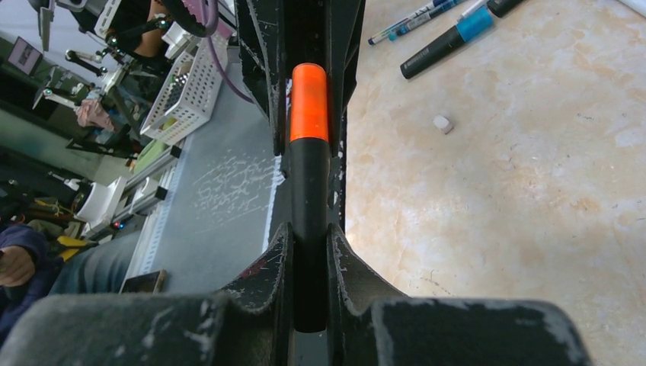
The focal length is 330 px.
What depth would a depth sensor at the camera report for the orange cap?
~14 centimeters
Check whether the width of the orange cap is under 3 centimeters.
yep
